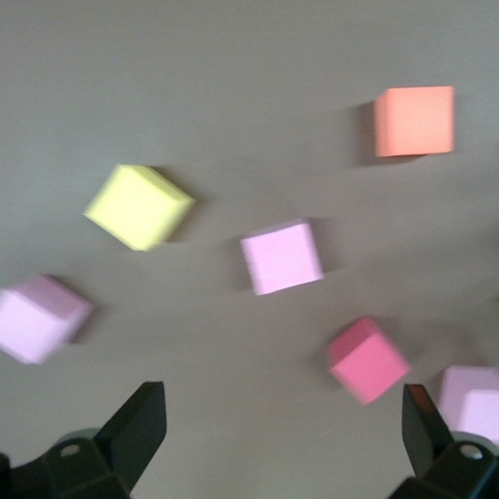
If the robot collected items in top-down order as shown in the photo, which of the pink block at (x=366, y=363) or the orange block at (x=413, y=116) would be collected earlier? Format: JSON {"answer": "the orange block"}
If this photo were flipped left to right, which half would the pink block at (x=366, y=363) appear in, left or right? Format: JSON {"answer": "left"}
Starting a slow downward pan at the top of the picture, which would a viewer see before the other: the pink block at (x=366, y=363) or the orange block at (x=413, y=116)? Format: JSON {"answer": "the orange block"}
